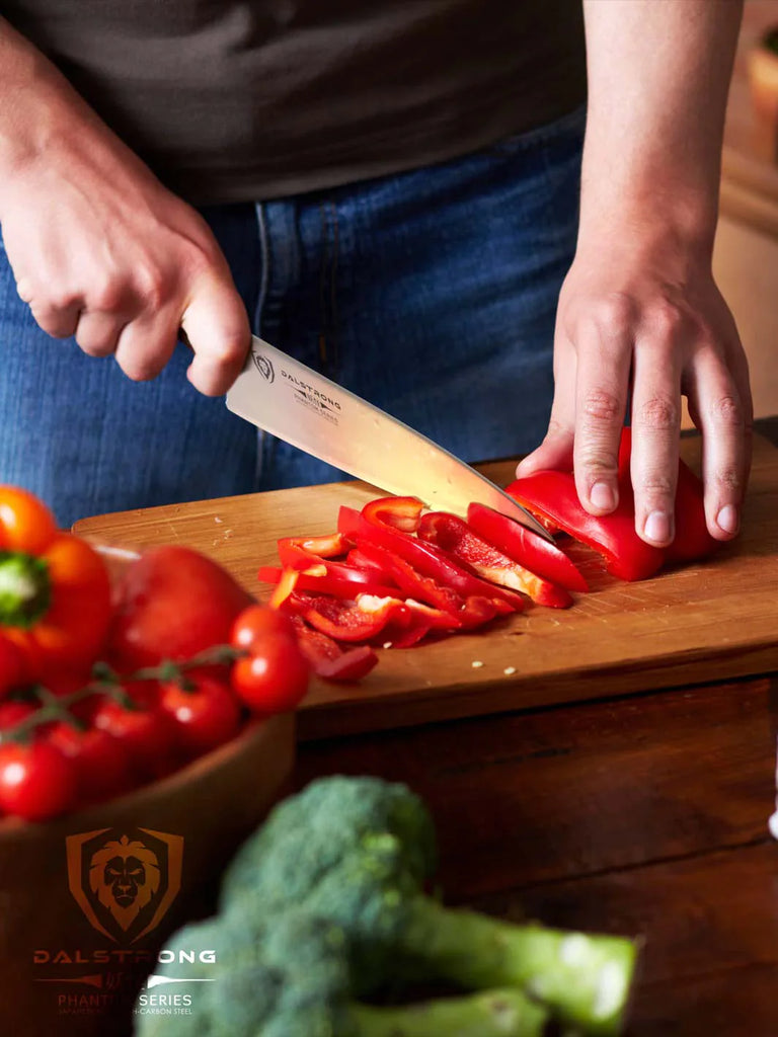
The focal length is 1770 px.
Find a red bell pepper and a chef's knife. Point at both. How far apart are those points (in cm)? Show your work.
Red bell pepper: pixel (620, 521), depth ~ 92.9 cm
Chef's knife: pixel (358, 434), depth ~ 97.2 cm
Difference across the image ~ 14.7 cm
Depth difference = 97.2 - 92.9 = 4.3 cm
Distance = sqrt(difference across the image**2 + depth difference**2) = sqrt(14.7**2 + 4.3**2) = 15.3 cm
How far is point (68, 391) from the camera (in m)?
1.045
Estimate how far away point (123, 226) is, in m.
0.924
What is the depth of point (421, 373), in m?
1.115
